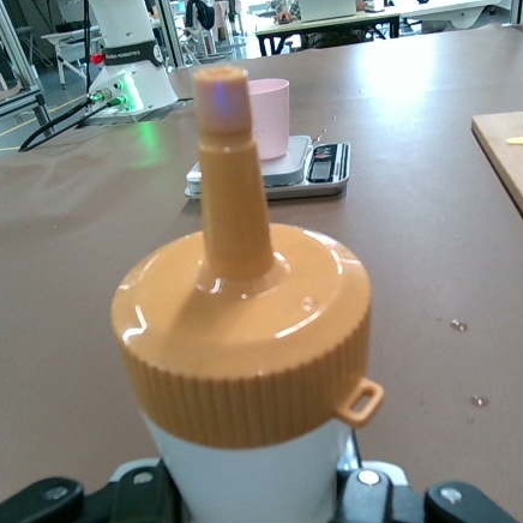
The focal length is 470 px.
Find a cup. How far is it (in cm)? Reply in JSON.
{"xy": [270, 108], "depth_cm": 53.5}
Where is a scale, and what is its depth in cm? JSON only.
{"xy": [311, 170], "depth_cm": 57.5}
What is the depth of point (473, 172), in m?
0.558
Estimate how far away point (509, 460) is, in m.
0.242
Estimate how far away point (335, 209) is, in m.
0.522
